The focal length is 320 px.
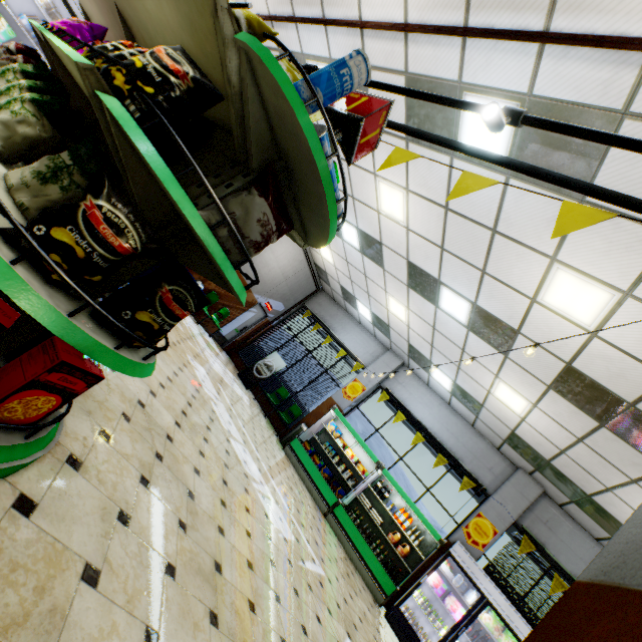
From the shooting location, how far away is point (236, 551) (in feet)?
9.53

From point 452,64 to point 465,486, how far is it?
9366mm

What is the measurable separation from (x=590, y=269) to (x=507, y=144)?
6.01ft

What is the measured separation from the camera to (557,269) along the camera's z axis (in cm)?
432

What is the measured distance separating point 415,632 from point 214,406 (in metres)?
6.45

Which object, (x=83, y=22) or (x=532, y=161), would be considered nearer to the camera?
(x=83, y=22)

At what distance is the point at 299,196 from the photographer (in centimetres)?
174

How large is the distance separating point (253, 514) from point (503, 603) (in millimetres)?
6448

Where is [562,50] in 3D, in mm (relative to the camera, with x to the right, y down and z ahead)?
(2217, -2484, 2949)

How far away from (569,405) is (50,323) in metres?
7.23

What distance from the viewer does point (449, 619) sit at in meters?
7.21

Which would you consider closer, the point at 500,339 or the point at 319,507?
the point at 500,339

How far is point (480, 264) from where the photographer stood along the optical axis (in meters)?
5.42

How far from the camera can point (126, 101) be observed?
4.34ft

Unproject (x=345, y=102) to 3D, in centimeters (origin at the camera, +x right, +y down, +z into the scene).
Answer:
(14, -120, 177)

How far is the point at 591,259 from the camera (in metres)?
3.87

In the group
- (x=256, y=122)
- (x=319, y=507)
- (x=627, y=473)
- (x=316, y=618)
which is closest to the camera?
(x=256, y=122)

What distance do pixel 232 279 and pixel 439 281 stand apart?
6010 mm

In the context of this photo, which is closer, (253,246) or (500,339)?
(253,246)

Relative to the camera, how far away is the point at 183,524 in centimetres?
243

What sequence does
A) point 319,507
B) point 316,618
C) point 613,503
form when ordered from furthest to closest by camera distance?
point 319,507 → point 613,503 → point 316,618

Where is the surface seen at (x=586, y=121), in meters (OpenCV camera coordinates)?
(2.58, -1.93, 3.12)

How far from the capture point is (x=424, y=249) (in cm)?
646
